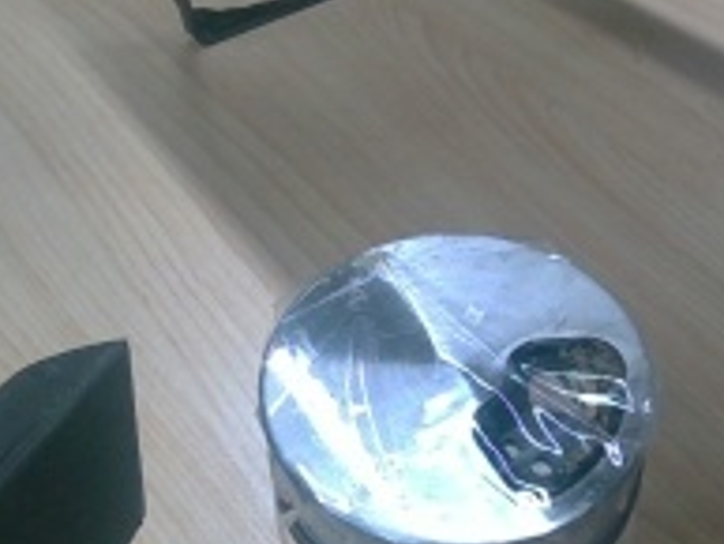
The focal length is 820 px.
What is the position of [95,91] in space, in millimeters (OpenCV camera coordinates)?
(-168, -113, 534)

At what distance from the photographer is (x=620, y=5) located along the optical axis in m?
0.558

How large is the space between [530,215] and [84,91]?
301 millimetres

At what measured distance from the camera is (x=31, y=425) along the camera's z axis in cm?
7.6

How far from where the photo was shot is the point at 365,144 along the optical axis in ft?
1.553

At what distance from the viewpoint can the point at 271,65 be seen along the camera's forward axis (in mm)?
541

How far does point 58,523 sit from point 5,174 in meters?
0.448

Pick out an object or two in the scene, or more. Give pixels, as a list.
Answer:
- shiny metal lid [459,388]

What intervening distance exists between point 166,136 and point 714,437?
34.4 cm

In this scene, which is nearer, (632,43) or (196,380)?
(196,380)

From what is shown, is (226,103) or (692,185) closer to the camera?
(692,185)

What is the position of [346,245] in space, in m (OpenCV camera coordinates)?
(-0.007, -0.013, 0.414)

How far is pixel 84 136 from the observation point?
502 millimetres

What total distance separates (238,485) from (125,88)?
12.22 inches

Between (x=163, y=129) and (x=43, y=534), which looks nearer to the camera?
(x=43, y=534)

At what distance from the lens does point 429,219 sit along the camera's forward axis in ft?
1.387

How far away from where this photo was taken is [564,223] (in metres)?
0.412

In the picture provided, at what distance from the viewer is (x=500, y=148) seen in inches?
18.06
